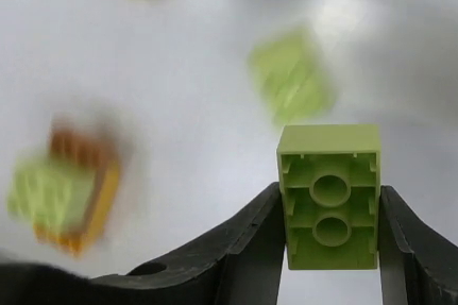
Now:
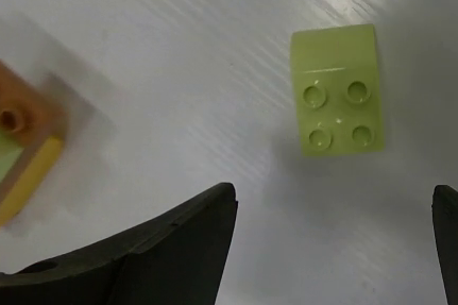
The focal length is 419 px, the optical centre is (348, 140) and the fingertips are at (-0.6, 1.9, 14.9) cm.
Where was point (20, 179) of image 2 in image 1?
[97, 203]
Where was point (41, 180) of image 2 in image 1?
[111, 205]
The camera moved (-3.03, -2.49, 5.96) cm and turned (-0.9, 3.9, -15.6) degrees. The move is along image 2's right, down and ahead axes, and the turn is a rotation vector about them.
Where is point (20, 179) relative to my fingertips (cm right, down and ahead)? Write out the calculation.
In image 1: (97, 203)
Lens distortion: small
Corrected for the turn = (97, 203) rotated by (0.9, -3.9, 15.6) degrees = (50, 122)
Shift in y = 122 − 179 = -57 px
Pixels from centre = 122 − 140 = -18 px
Depth = (focal length × move down − pixels from centre × move ahead) / shift = (419 × (-2.49) − (-18) × 5.96) / (-57) = (-1043.31 − (-107.28)) / (-57) = -936.03 / (-57) = 16.4 cm
Right of the camera ≈ -13.0 cm
Down from the camera ≈ 1.5 cm
Offset = (right, down, depth) − fingertips = (-13.0, 1.5, 16.4) − (-0.6, 1.9, 14.9) = (-12.4, -0.4, 1.5) cm
Is that point where the fingertips would close? no
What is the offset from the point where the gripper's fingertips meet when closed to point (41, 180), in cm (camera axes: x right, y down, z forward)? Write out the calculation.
In image 1: (111, 205)
Lens distortion: small
Corrected for the turn = (111, 205) rotated by (0.9, -3.9, 15.6) degrees = (64, 128)
Shift in y = 128 − 180 = -52 px
Pixels from centre = 128 − 140 = -12 px
Depth = (focal length × move down − pixels from centre × move ahead) / shift = (419 × (-2.49) − (-12) × 5.96) / (-52) = (-1043.31 − (-71.52)) / (-52) = -971.79 / (-52) = 18.7 cm
Right of the camera ≈ -13.9 cm
Down from the camera ≈ 1.8 cm
Offset = (right, down, depth) − fingertips = (-13.9, 1.8, 18.7) − (-0.6, 1.9, 14.9) = (-13.3, -0.1, 3.8) cm
Is that point where the fingertips would close? no
